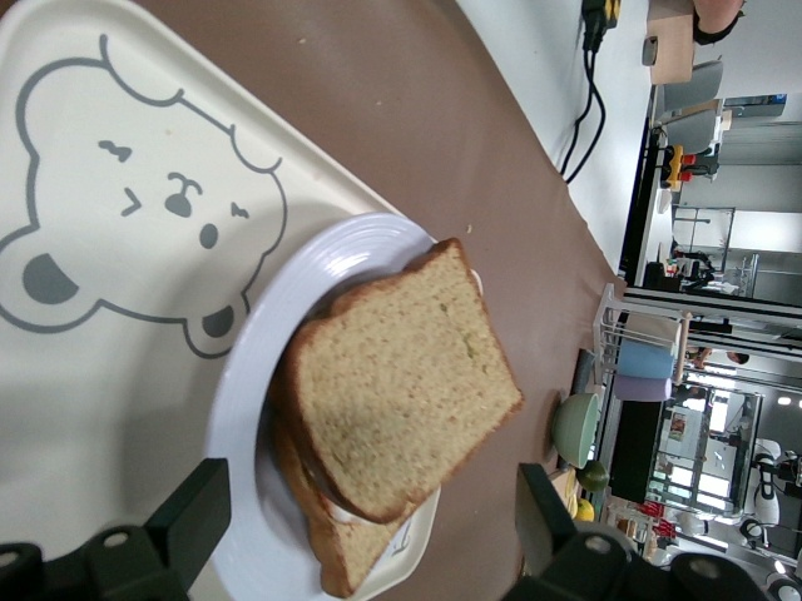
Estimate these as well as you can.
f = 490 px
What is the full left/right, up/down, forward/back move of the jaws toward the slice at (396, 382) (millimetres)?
Right: 6mm, up: 16mm, forward: 84mm.
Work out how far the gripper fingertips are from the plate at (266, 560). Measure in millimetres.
About 97mm.
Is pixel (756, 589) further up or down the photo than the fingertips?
Down.
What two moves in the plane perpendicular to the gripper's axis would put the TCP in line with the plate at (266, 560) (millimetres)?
Left: 54mm, down: 61mm.
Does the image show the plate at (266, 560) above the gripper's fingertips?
No.
